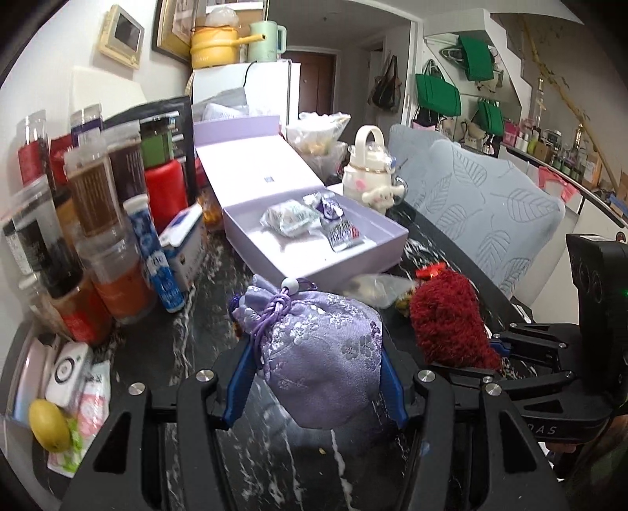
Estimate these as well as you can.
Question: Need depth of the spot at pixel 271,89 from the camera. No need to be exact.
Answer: It's roughly 0.89 metres from the lens.

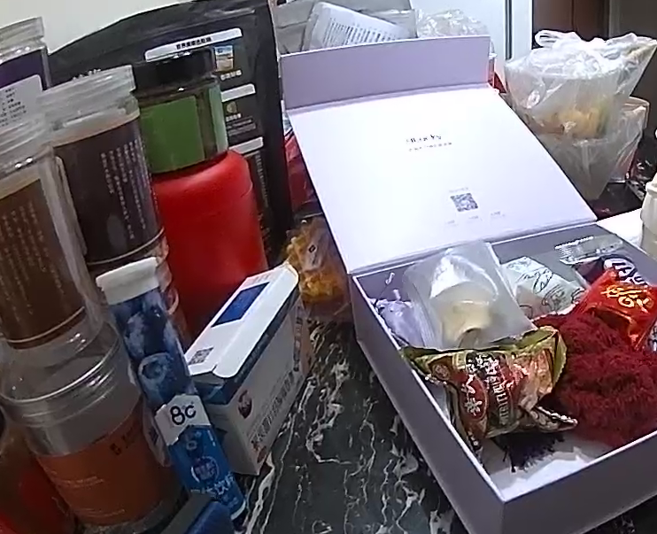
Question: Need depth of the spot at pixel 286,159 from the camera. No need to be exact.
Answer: It's roughly 0.51 metres from the lens.

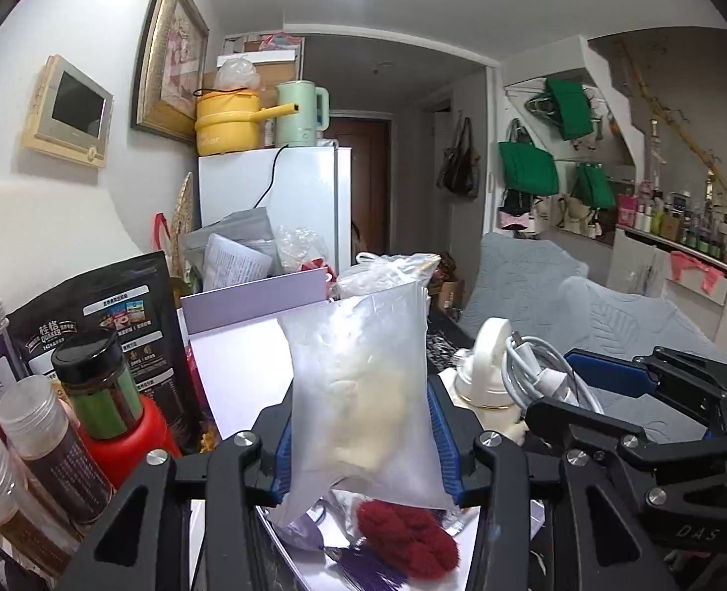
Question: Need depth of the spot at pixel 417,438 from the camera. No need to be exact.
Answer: It's roughly 0.10 metres from the lens.

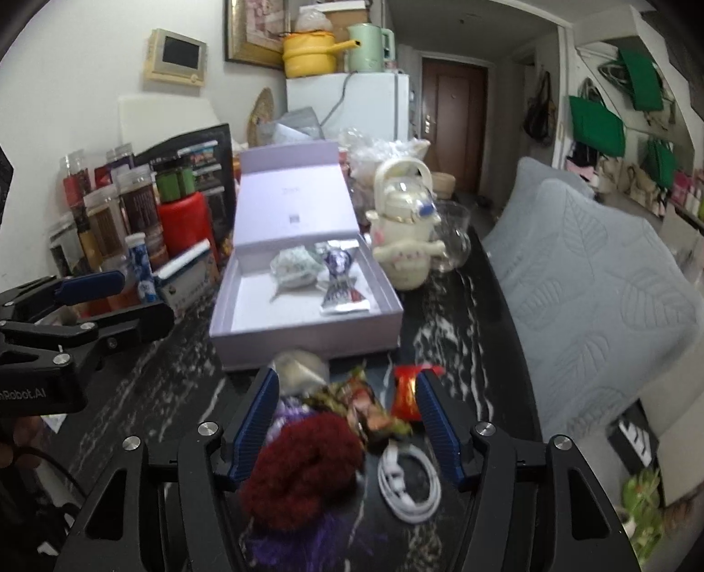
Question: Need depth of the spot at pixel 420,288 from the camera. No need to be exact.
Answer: It's roughly 0.45 metres from the lens.

